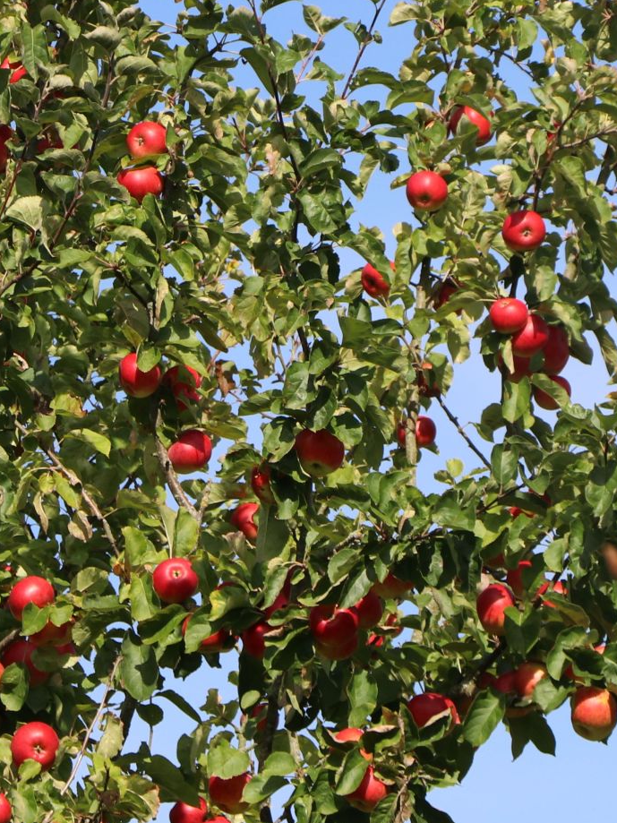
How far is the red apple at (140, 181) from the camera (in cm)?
624.2
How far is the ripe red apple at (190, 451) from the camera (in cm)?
634.0
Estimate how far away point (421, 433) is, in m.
6.664
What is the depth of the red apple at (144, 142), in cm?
631.6
